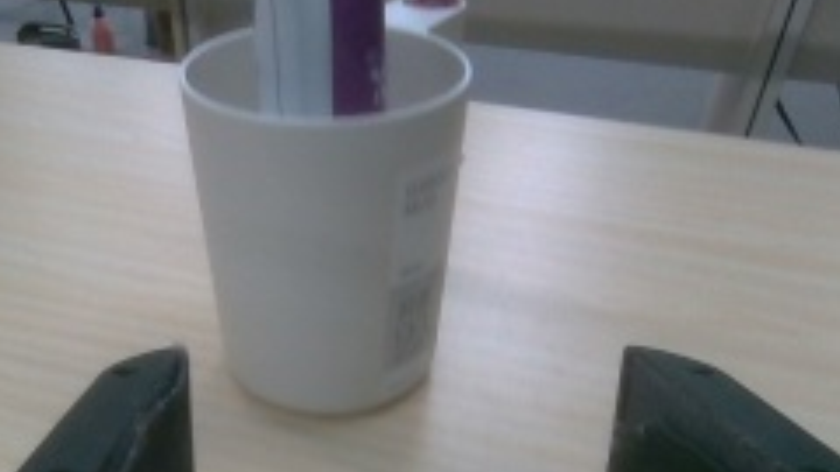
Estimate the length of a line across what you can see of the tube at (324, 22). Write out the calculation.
Physical span ≈ 2.9 cm
Edge pixels: (257, 22), (383, 22)
Span in the image = 383 − 257 = 126 px
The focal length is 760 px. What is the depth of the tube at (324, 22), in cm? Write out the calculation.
Depth = focal length × physical span / span in the image = 760 × 2.9 / 126 = 17.5 cm
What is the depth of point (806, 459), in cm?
7.1
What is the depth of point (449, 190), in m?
0.20
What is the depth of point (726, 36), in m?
1.37
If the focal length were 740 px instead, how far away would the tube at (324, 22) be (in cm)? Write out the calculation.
Depth = focal length × physical span / span in the image = 740 × 2.9 / 126 = 17.0 cm
